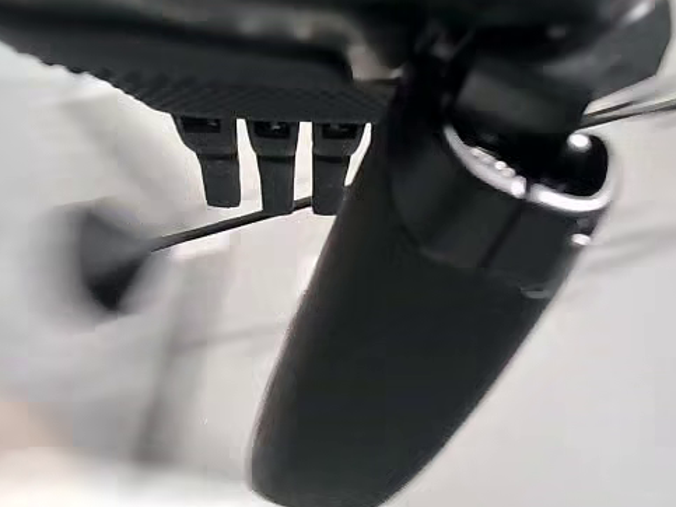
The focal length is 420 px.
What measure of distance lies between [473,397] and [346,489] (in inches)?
1.75

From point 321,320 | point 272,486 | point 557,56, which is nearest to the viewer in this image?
point 557,56

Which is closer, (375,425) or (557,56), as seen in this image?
(557,56)

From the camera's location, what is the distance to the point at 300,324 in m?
0.079

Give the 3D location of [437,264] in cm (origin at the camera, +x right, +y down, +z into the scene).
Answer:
(1.4, 0.2, 6.2)

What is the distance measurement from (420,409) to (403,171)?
0.046 m

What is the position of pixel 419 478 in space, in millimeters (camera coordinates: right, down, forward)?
(92, 256, 484)

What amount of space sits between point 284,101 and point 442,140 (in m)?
0.026

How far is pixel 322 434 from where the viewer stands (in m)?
0.089

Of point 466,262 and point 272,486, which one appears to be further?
point 272,486

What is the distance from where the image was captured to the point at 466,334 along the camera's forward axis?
0.223 ft

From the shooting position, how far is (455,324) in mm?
67

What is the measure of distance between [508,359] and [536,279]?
1.8 cm

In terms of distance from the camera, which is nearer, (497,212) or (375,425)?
(497,212)

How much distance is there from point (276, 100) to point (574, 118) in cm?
4.1

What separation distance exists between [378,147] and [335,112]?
0.043 ft

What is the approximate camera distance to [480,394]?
7.5 centimetres

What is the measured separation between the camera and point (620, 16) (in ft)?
0.164

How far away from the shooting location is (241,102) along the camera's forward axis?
6.7 cm

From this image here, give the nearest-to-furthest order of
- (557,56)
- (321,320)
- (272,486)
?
(557,56)
(321,320)
(272,486)

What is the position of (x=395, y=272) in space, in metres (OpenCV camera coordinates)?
(0.009, 0.003, 0.064)

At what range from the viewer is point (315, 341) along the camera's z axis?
0.076 m

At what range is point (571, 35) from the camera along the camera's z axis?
0.165ft
